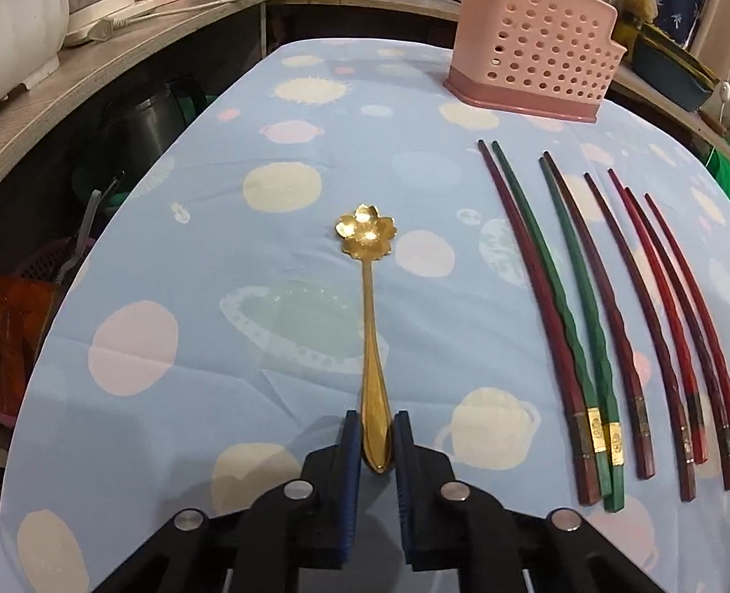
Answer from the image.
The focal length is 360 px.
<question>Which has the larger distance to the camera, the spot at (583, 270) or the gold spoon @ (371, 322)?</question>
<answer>It would be the spot at (583, 270).</answer>
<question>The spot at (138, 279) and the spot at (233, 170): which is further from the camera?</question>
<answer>My answer is the spot at (233, 170).</answer>
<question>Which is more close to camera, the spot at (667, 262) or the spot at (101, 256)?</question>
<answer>The spot at (101, 256) is the nearer one.</answer>
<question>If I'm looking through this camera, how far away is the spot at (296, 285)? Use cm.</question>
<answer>15.7 centimeters.</answer>
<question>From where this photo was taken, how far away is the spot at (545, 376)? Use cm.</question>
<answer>Looks like 14.0 centimeters.</answer>
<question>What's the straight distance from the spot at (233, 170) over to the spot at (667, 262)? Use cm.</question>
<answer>Just about 29.8 centimeters.</answer>
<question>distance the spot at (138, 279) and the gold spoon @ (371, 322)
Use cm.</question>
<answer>Somewhere around 11.7 centimeters.</answer>
